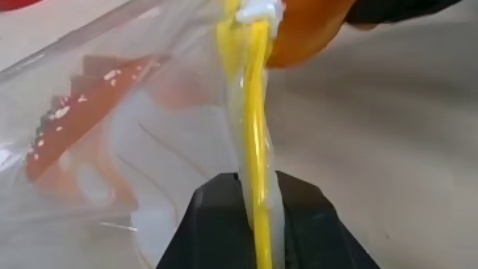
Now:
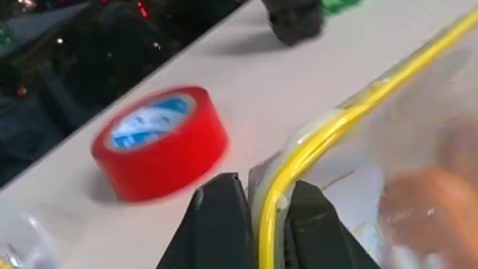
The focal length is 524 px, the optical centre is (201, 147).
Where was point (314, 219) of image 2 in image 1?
on the gripper
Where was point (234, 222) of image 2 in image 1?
on the gripper
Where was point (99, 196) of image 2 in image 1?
out of view
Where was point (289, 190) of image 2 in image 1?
on the gripper
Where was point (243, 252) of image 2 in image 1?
on the gripper
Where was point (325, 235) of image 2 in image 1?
on the gripper
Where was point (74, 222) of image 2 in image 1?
out of view
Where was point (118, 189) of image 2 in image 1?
out of view
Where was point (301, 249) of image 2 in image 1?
on the gripper
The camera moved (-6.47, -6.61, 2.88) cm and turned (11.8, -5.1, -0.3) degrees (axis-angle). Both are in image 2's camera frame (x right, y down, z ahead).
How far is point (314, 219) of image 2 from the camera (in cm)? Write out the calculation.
Same point in image 1: it moves with the camera, so can't triangulate
Estimated depth: about 7.6 cm
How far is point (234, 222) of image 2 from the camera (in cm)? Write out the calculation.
Same point in image 1: it moves with the camera, so can't triangulate
Estimated depth: about 7.5 cm
